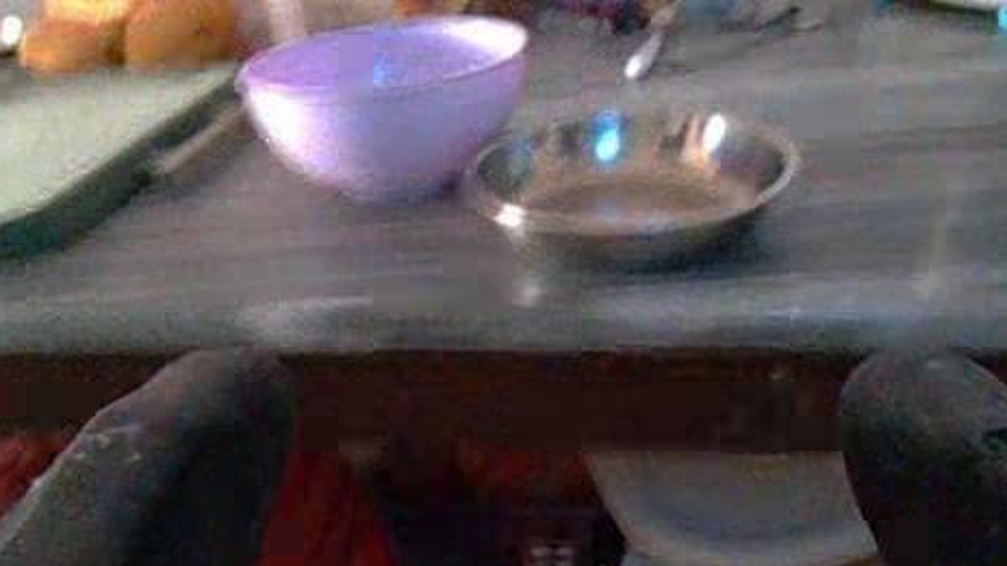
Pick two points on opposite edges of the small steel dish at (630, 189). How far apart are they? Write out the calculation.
True size ≈ 12.8 cm
Edges: (463, 189), (784, 189)
Size in pixels = 784 − 463 = 321 px
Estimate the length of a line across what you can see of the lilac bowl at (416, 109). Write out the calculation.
True size ≈ 12.0 cm
Edges: (257, 128), (518, 98)
Size in pixels = √((518 − 257)² + (128 − 98)²) = 263 px
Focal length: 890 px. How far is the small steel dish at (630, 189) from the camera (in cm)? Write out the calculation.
Distance = focal length × true size ÷ size in pixels = 890 × 12.8 ÷ 321 = 35.5 cm
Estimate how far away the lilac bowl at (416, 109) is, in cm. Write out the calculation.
Distance = focal length × true size ÷ size in pixels = 890 × 12.0 ÷ 263 = 40.6 cm
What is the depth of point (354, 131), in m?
0.39
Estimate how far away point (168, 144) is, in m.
0.49
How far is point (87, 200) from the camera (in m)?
0.42
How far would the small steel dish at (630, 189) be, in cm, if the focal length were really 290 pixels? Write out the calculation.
Distance = focal length × true size ÷ size in pixels = 290 × 12.8 ÷ 321 = 11.6 cm
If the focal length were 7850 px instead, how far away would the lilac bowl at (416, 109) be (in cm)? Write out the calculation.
Distance = focal length × true size ÷ size in pixels = 7850 × 12.0 ÷ 263 = 358.2 cm
